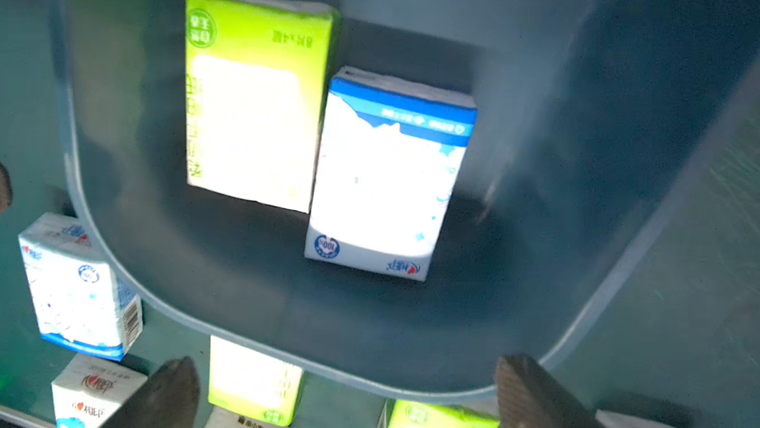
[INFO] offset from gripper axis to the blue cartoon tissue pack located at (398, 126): Right 2.1 centimetres, up 3.9 centimetres.
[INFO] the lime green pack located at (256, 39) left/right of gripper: Left.
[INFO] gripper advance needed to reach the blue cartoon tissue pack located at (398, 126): 6.8 centimetres.
